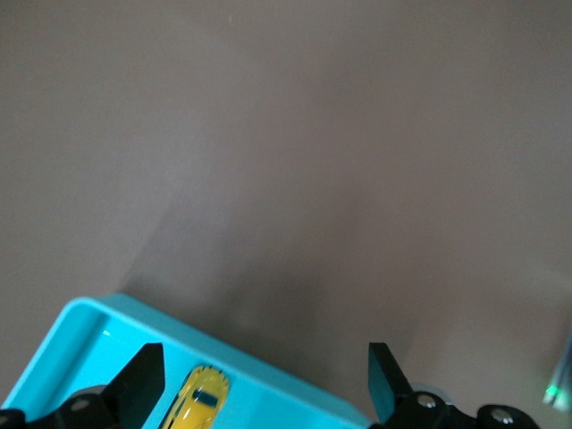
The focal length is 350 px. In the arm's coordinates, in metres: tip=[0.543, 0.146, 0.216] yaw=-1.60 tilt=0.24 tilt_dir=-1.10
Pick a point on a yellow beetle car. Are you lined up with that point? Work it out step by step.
Yellow beetle car: pixel (201, 397)
Spot straight below the gripper: (237, 280)
Gap right in the image ≈ -0.038 m
Gap up in the image ≈ -0.102 m
Image right, in the arm's axes = (cos(yaw), sin(yaw)) = (cos(-1.60), sin(-1.60)) = (-0.029, -1.000)
Image up, in the arm's axes = (-sin(yaw), cos(yaw)) = (1.000, -0.029)
Move = gap right × image right + gap up × image up = -0.038 × (-0.029, -1.000) + (-0.102) × (1.000, -0.029) = (-0.101, 0.041) m
Goal = tip + move = (0.543, 0.146) + (-0.101, 0.041) = (0.442, 0.187) m
Length of the move = √((-0.101)² + 0.041²) = 0.109 m
Lined up (within 0.02 m)? 0.109 ≥ 0.02, so no
